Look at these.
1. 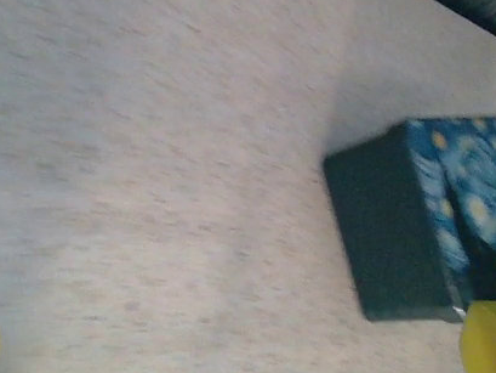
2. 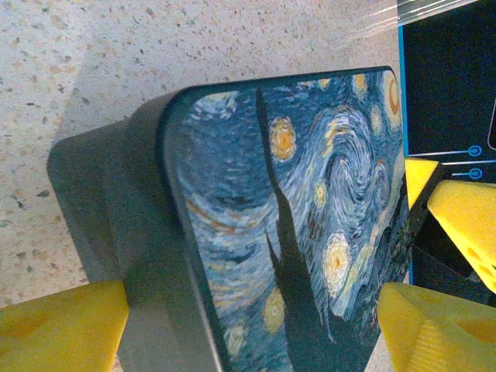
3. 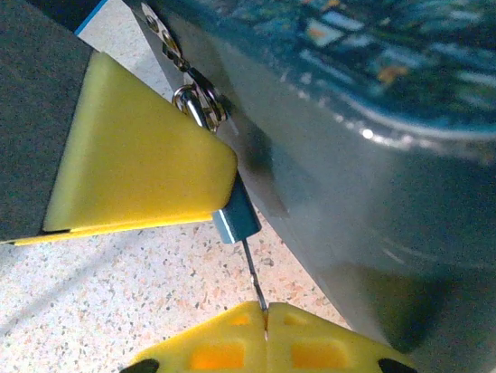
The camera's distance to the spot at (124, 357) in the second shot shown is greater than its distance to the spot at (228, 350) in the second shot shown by 43 mm.
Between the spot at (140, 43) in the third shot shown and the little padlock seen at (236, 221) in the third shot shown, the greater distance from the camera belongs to the spot at (140, 43) in the third shot shown.
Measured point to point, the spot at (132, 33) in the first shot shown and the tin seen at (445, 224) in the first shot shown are 227 mm apart.
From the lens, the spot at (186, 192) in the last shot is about 79 mm away.
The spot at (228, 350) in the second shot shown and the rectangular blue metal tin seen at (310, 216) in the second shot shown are 47 mm apart.
